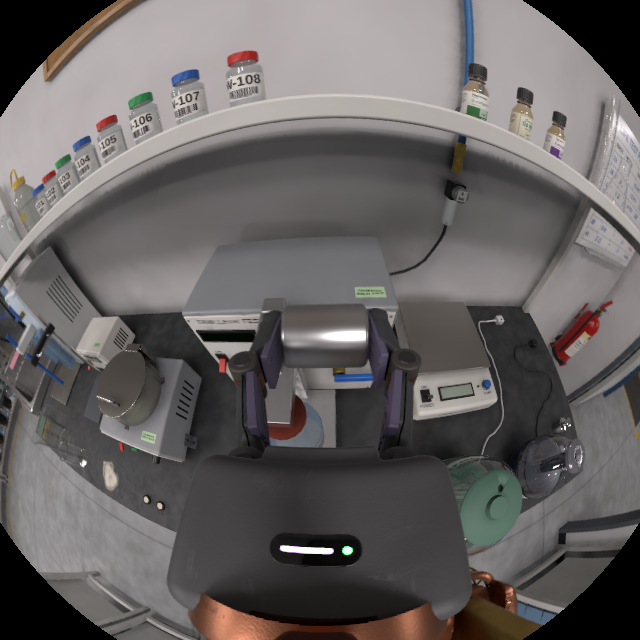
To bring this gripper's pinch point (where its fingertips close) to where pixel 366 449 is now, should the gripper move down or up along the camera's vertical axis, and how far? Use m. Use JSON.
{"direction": "down", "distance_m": 0.026}

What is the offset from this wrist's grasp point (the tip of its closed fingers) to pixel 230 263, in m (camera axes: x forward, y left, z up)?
(0.257, 0.169, 0.115)

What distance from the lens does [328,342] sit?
12.2 centimetres

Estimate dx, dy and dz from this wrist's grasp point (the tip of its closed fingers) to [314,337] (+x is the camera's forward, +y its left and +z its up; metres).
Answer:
(-0.014, 0.006, 0.001)

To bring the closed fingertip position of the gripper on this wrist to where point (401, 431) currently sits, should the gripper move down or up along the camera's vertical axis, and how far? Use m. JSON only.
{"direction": "down", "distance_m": 0.030}

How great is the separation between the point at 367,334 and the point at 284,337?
45 mm

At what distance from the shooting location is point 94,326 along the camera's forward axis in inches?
21.57

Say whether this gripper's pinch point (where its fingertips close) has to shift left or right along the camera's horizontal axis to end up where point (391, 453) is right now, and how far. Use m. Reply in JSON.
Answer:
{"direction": "right", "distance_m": 0.019}

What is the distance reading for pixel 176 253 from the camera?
0.553m

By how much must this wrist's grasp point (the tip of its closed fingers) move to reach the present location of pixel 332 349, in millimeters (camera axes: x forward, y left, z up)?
(-13, -4, -6)

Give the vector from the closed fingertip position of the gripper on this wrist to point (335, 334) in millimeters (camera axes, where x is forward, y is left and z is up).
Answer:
(-14, -5, 3)

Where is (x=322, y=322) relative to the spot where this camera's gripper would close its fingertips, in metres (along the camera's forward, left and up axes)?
(-0.012, 0.002, 0.009)

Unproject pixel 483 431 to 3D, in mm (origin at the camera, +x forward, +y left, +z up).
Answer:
(429, -418, -285)

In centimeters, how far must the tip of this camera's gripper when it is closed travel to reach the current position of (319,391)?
41.7

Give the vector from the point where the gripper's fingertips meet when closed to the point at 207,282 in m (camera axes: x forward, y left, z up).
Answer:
(0.227, 0.200, 0.076)

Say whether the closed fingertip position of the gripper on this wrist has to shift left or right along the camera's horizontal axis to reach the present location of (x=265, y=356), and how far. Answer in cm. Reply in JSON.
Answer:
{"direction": "left", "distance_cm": 2.9}

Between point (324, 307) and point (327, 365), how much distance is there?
34mm

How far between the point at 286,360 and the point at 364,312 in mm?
52

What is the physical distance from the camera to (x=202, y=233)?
1.676 feet

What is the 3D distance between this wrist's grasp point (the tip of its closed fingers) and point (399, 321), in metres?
0.516
